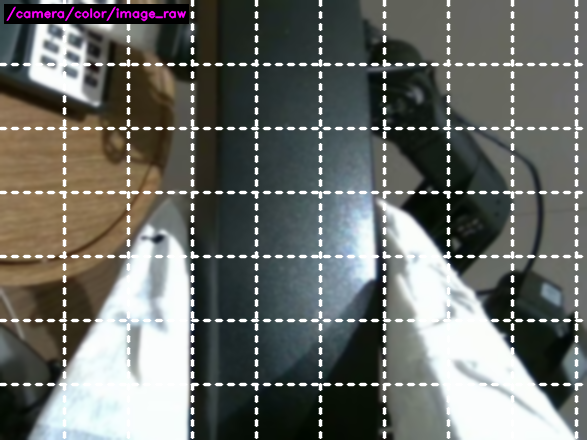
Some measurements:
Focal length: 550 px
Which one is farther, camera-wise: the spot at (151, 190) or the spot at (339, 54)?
the spot at (151, 190)
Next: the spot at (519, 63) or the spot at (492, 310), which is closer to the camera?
the spot at (492, 310)
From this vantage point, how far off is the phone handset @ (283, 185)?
around 10.8 cm
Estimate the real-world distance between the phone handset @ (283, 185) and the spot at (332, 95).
around 2.3 cm
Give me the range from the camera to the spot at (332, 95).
around 11.6 cm
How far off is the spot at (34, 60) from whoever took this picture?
around 42.1 cm
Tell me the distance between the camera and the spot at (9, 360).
around 76.7 cm
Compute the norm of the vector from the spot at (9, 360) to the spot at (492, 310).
around 73.2 cm
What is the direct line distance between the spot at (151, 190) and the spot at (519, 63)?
around 62.3 cm
